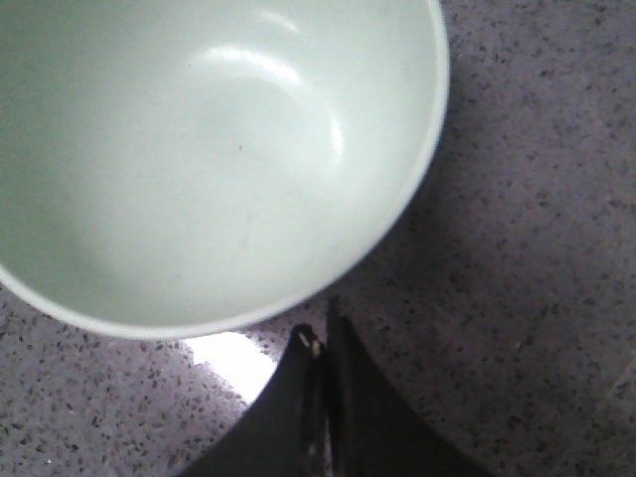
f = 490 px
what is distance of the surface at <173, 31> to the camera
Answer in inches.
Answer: 6.8 in
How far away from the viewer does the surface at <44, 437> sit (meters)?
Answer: 0.164 m
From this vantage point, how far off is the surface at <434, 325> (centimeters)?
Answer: 16.1 cm
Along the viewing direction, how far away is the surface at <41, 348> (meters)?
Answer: 0.171 m
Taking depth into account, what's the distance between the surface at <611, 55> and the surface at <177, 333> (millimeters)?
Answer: 174 mm
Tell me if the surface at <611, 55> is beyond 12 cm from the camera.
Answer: yes
